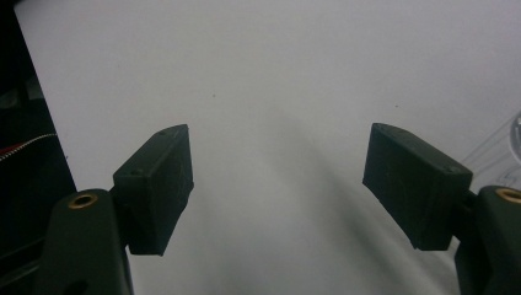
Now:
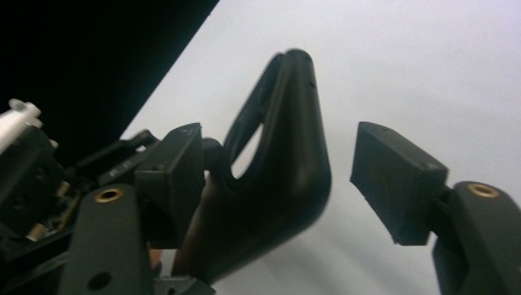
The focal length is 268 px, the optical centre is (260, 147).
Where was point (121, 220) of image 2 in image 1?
on the gripper
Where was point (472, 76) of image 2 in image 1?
out of view
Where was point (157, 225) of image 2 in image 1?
on the gripper
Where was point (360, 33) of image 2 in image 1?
out of view
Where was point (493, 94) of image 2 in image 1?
out of view
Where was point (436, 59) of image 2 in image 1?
out of view
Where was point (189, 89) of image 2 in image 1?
out of view
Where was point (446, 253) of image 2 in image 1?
on the gripper
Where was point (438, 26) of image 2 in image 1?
out of view
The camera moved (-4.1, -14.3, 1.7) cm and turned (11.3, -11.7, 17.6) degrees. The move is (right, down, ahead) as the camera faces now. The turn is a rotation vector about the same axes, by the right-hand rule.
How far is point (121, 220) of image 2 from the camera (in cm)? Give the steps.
Same point in image 1: it moves with the camera, so can't triangulate
Depth by eye ≈ 6.4 cm
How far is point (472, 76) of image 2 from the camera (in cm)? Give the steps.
Same point in image 1: out of view, so can't triangulate
Depth by eye ≈ 19.6 cm
